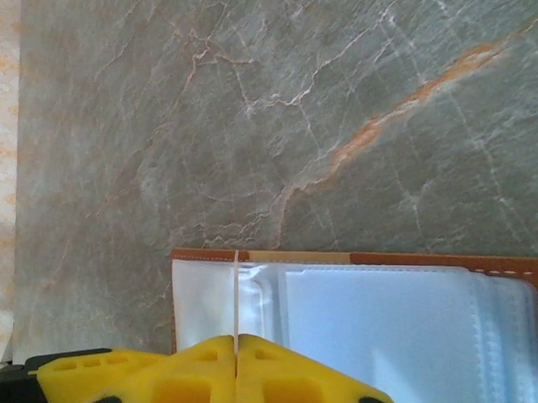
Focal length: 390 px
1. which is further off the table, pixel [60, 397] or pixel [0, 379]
Pixel [0, 379]
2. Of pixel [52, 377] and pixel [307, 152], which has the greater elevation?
Pixel [52, 377]
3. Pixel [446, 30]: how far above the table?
0 mm
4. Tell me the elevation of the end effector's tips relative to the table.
42 mm
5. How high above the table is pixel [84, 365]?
39 mm
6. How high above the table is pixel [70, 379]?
48 mm
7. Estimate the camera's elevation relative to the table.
103 mm
